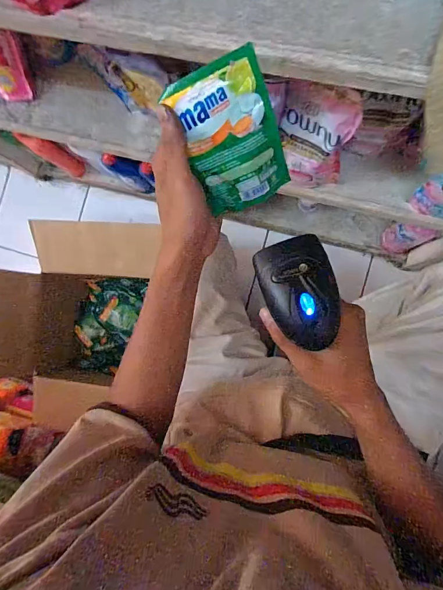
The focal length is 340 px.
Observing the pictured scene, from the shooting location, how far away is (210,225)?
347 mm

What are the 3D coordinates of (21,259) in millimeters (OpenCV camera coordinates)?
(-758, -136, 1299)

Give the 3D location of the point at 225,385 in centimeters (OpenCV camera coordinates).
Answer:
(0.7, 13.7, 51.4)

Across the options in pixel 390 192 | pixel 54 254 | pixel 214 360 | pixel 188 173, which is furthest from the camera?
pixel 54 254

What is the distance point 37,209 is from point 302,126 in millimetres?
1071

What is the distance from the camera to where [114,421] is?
359 millimetres

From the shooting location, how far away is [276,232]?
3.400 feet

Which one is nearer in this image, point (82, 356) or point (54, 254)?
point (54, 254)

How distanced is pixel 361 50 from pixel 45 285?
2.540 feet

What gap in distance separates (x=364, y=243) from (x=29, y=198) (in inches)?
44.74

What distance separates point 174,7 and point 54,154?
2.604ft

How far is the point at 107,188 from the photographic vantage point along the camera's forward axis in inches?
44.94

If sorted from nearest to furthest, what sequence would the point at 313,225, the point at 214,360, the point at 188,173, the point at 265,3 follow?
the point at 188,173 → the point at 265,3 → the point at 214,360 → the point at 313,225

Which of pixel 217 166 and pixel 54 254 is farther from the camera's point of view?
pixel 54 254

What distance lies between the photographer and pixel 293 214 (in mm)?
965

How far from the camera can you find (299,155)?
0.549m

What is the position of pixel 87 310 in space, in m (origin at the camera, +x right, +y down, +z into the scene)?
(-0.378, 0.045, 0.965)

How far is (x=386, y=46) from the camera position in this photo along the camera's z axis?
30.1cm

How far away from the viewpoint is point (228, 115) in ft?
0.935

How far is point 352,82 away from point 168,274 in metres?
0.244

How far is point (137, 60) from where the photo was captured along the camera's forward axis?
1.518ft

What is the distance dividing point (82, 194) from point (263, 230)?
623mm

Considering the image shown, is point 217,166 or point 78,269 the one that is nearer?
point 217,166
